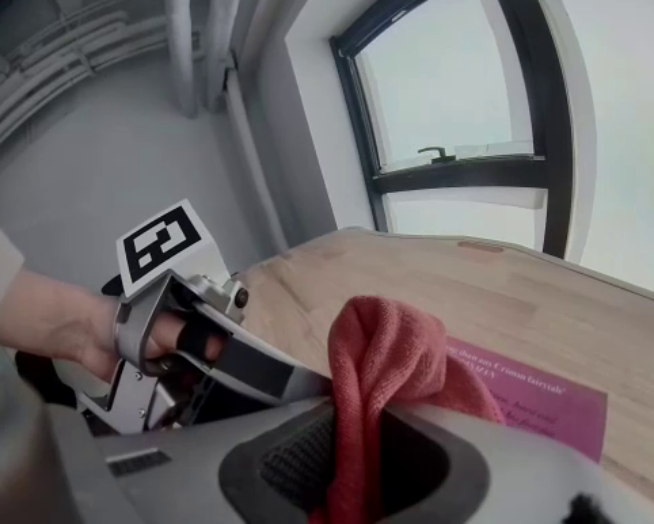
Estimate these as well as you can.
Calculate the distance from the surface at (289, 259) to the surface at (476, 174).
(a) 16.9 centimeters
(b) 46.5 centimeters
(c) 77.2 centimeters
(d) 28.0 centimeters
c
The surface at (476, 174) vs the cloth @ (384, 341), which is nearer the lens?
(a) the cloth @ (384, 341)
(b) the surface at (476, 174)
a
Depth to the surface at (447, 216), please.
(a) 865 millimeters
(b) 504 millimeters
a
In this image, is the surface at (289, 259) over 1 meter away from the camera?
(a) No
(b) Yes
a
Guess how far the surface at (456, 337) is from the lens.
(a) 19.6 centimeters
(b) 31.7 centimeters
a
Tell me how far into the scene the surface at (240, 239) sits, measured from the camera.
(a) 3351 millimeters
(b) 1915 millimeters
b
